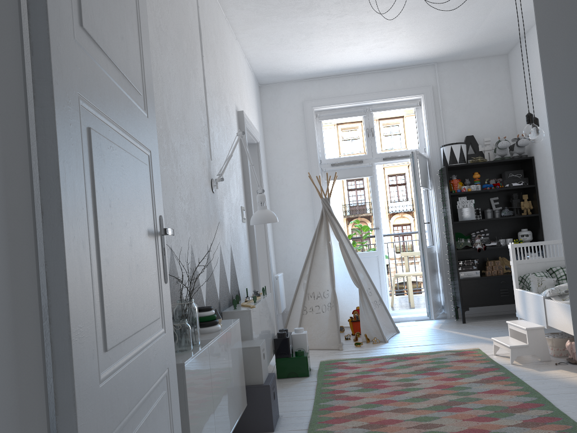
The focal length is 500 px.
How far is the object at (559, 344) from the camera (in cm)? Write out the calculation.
Opposite edges: (546, 340), (573, 340)
Physical size ≈ 20.2 cm
Size in pixels = 573 - 546 = 27 px
Distance from the camera = focal length × physical size / size in pixels = 500 × 20.2 / 27 = 374.1 cm
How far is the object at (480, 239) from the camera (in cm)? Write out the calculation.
Opposite edges: (478, 230), (483, 249)
Physical size ≈ 22.0 cm
Size in pixels = √((483 - 478)² + (249 - 230)²) = 20 px
Distance from the camera = focal length × physical size / size in pixels = 500 × 22.0 / 20 = 550.0 cm
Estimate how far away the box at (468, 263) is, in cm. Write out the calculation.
Opposite edges: (458, 263), (478, 262)
Physical size ≈ 22.3 cm
Size in pixels = √((478 - 458)² + (263 - 262)²) = 20 px
Distance from the camera = focal length × physical size / size in pixels = 500 × 22.3 / 20 = 557.5 cm
